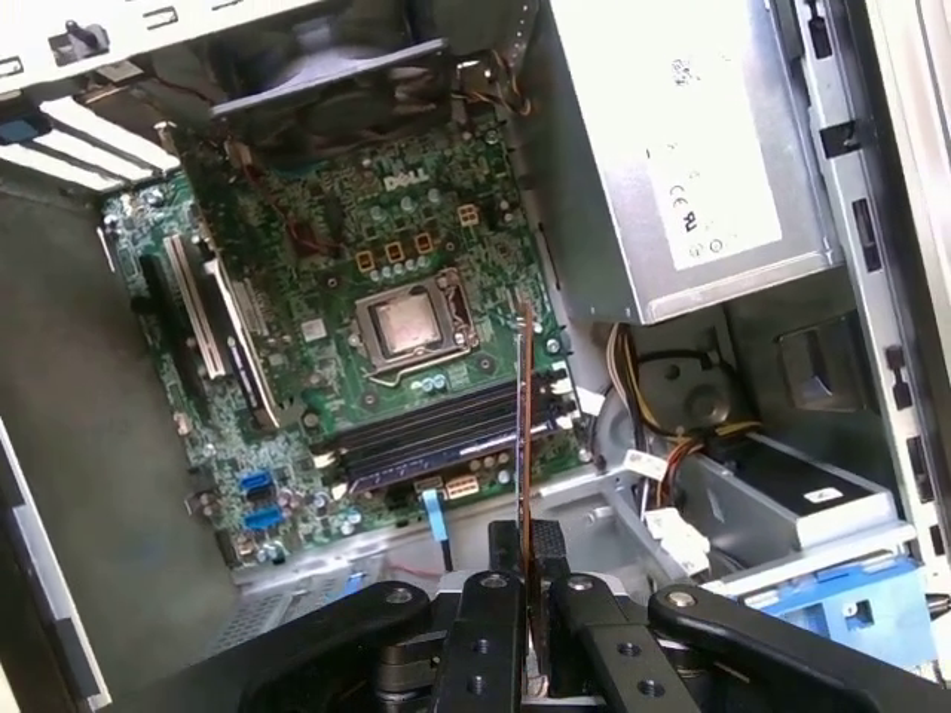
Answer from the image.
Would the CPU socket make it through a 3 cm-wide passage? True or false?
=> false
